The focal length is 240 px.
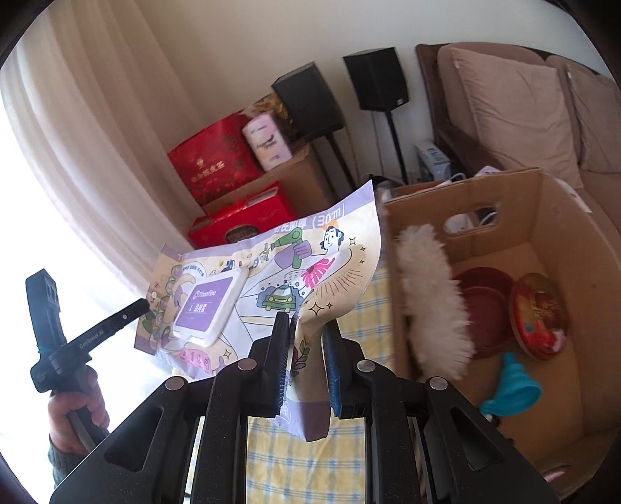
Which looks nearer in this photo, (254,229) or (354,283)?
(354,283)

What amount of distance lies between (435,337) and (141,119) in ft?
2.634

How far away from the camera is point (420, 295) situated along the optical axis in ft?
0.735

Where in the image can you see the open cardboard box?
[582, 248]

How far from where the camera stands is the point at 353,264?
0.118 m

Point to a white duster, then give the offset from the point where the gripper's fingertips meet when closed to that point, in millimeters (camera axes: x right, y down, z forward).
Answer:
(431, 295), offset (127, 1, 87)

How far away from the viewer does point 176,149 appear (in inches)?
22.75

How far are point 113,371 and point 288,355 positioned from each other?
0.636 metres

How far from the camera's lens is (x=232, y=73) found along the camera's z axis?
2.332 ft

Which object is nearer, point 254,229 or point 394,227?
point 394,227

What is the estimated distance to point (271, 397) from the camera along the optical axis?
6.5cm

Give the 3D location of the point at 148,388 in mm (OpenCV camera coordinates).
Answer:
(-449, 376, 503)

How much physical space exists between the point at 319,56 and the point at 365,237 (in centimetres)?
91.8

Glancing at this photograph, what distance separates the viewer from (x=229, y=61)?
2.202 feet

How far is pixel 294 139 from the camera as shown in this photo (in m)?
0.734

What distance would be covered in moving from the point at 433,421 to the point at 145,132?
779 millimetres

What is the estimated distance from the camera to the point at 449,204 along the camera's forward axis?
0.822 ft

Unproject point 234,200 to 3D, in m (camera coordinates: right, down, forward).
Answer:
(-0.209, -0.171, 0.678)

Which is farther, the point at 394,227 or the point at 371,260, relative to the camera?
the point at 394,227
